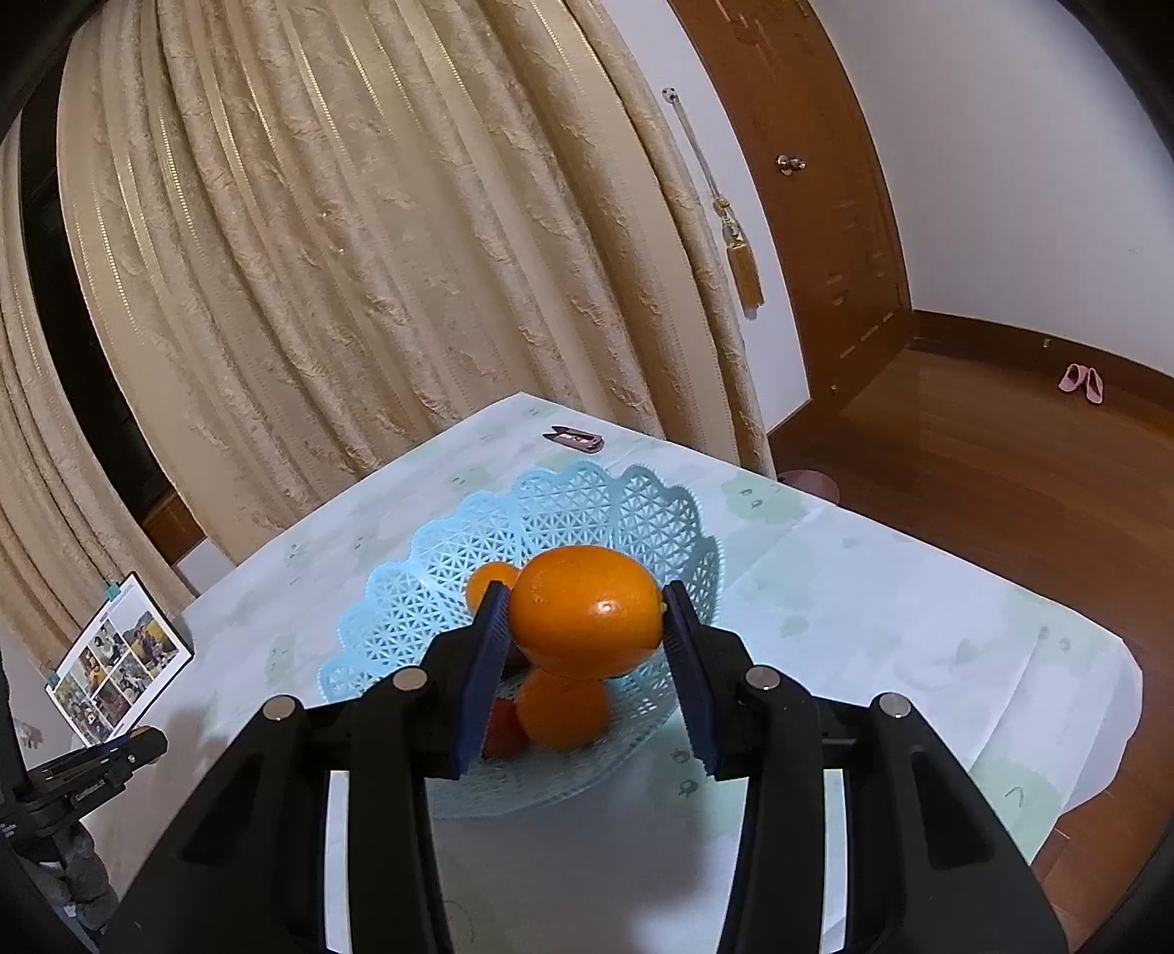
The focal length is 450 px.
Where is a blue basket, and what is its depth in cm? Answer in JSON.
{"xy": [633, 514], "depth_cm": 25.2}
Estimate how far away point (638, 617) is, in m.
0.108
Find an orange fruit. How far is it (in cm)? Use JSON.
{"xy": [585, 607], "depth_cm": 10.7}
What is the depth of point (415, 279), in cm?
74.7
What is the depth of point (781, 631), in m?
0.186
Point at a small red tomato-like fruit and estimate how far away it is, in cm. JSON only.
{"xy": [507, 740], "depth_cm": 17.4}
